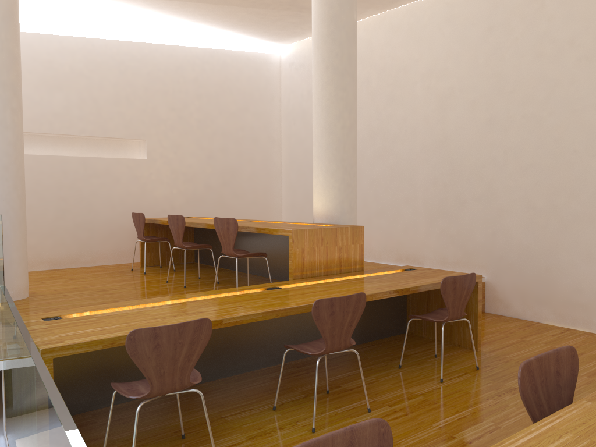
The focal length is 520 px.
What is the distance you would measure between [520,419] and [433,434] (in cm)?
55

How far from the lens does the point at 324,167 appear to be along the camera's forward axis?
189 inches

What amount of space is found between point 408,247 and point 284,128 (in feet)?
10.0

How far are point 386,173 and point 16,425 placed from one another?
5174mm

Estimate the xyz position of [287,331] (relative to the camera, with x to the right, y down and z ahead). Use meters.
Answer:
(-0.08, 0.80, 3.83)

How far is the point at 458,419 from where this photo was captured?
9.29 feet

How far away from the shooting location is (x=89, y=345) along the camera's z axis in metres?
2.26

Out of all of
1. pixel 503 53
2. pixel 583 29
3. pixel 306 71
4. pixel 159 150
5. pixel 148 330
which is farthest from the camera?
pixel 306 71

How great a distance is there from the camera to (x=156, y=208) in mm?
7047

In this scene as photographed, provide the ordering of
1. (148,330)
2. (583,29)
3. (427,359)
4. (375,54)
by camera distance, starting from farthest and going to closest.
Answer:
(375,54), (583,29), (427,359), (148,330)

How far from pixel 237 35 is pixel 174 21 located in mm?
992

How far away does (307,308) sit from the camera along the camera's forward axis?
9.86ft

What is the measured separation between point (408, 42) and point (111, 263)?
4.64 m

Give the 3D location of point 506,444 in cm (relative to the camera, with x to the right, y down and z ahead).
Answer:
(52, 55, 129)

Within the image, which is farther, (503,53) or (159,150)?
(159,150)

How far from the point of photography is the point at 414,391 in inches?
128

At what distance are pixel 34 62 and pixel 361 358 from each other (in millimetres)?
5096

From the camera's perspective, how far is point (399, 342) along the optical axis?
14.3 feet

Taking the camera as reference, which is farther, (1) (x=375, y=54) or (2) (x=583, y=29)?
(1) (x=375, y=54)

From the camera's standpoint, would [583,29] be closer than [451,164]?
Yes

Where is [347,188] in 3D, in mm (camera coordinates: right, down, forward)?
(458, -322, 4803)

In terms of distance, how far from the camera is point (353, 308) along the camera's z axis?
9.31 ft

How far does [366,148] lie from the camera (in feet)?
22.2
